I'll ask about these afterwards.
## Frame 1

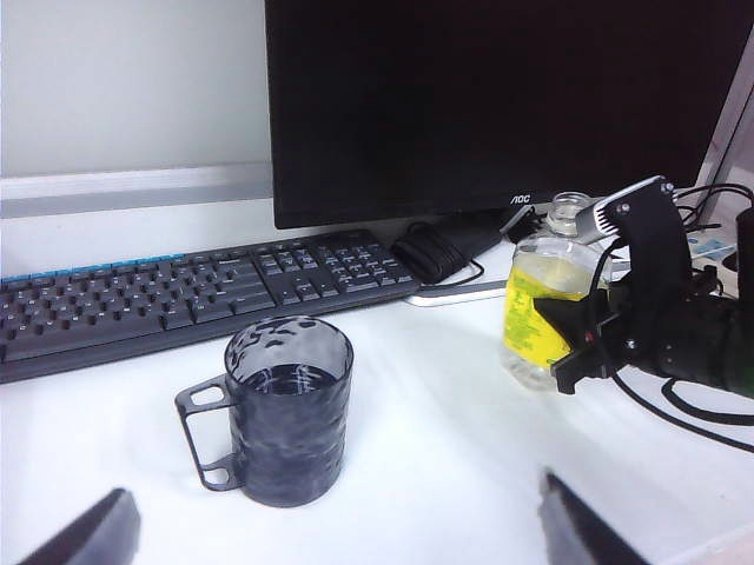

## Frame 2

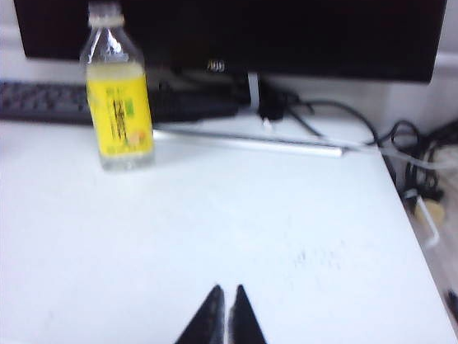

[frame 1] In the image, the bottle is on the right.
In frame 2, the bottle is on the left.
